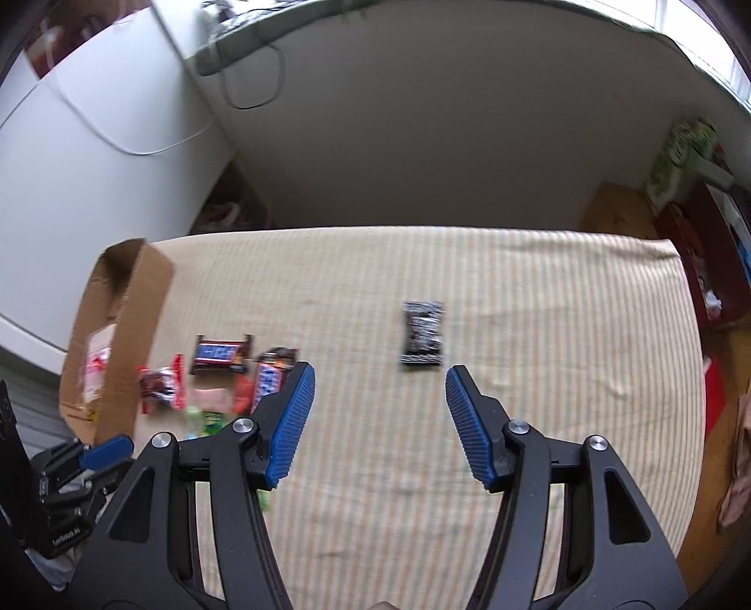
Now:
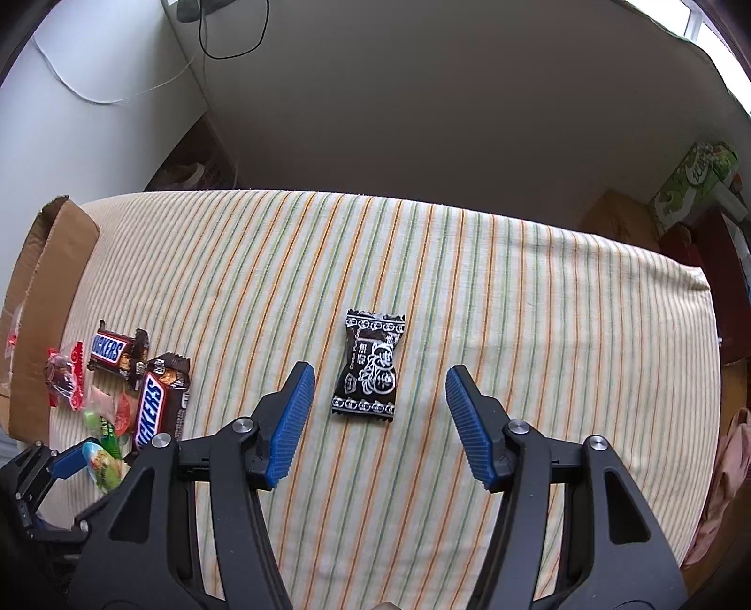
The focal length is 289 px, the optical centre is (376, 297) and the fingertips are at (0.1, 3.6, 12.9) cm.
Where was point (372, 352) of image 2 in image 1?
[424, 324]
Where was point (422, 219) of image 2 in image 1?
[444, 239]
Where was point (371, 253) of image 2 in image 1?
[413, 265]
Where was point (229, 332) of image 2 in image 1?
[323, 327]
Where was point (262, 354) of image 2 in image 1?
[351, 337]
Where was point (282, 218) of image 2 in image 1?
[347, 247]
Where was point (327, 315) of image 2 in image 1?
[392, 307]
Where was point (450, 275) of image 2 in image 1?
[466, 273]
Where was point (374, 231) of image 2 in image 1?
[413, 250]
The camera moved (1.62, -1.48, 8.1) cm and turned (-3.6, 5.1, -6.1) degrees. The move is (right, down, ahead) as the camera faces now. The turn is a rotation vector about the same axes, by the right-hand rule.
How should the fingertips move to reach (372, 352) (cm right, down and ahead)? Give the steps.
In image 1: (424, 324)
Lens distortion: small
Corrected for the turn = (424, 324) rotated by (3.6, -5.1, 6.1) degrees = (396, 309)
Disparity in y = 309 − 352 = -43 px
Pixels from centre = 309 − 297 = 12 px
Depth = (focal length × move down − pixels from centre × move ahead) / disparity = (289 × (-1.48) − 12 × 8.1) / (-43) = (-427.72 − 97.2) / (-43) = -524.92 / (-43) = 12.2 cm
Right of the camera = (x − centre x) × depth / focal length = (372 − 376) × 12.2 / 289 = -0.2 cm
Down from the camera = (y − centre y) × depth / focal length = (352 − 297) × 12.2 / 289 = 2.3 cm
Offset = (right, down, depth) − fingertips = (-0.2, 2.3, 12.2) − (0.1, 3.6, 12.9) = (-0.3, -1.3, -0.7) cm
Between the fingers? maybe
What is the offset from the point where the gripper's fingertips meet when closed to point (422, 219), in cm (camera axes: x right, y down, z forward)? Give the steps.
In image 1: (444, 239)
Lens distortion: small
Corrected for the turn = (444, 239) rotated by (3.6, -5.1, 6.1) degrees = (425, 227)
Disparity in y = 227 − 219 = 8 px, too small to triangulate
Depth ≈ 15.9 cm
Right of the camera = (x − centre x) × depth / focal length = (422 − 376) × 15.9 / 289 = 2.5 cm
Down from the camera = (y − centre y) × depth / focal length = (219 − 297) × 15.9 / 289 = -4.3 cm
Offset = (right, down, depth) − fingertips = (2.5, -4.3, 15.9) − (0.1, 3.6, 12.9) = (2.4, -7.9, 3.0) cm
Between the fingers? no
